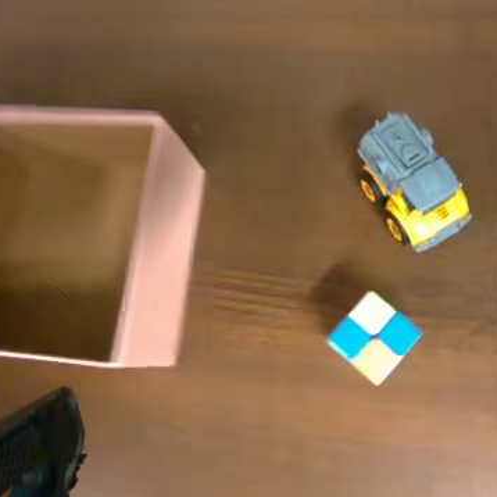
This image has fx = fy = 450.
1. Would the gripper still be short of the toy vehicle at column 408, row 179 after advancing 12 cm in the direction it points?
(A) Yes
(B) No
A
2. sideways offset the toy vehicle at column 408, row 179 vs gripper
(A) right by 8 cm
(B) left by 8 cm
A
